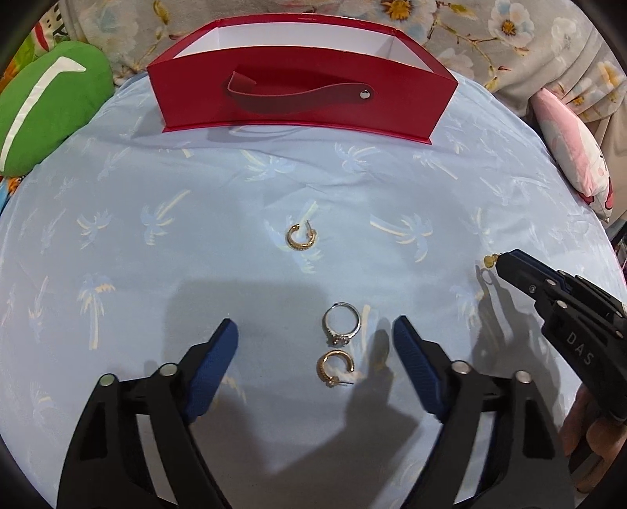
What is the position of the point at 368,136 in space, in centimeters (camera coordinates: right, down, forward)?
(5.8, -12.6, 23.3)

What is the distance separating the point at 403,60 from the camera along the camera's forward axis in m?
0.277

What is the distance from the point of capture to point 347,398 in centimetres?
10.6

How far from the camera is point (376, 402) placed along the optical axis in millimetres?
106

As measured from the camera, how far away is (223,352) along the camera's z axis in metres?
0.093

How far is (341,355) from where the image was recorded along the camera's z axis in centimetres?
11.8

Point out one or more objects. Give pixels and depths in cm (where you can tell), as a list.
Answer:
- blue palm-print cloth (196, 235): 14.8 cm
- gold hoop earring (334, 367)
- silver ring (339, 323)
- green cushion (47, 105)
- open red box (301, 92)

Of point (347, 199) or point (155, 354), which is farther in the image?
point (347, 199)

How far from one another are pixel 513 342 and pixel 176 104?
381 mm

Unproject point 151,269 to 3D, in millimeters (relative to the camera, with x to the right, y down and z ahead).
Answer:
(-105, 10, 131)

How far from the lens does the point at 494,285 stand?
0.490 ft

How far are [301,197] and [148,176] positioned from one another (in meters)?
0.144

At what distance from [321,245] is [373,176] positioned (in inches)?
3.47

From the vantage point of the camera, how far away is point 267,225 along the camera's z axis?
0.157 m

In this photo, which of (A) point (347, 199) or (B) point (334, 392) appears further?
(A) point (347, 199)

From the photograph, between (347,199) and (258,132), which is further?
(258,132)

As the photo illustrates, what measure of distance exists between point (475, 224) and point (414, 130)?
134mm

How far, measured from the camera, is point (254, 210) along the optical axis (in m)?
0.162
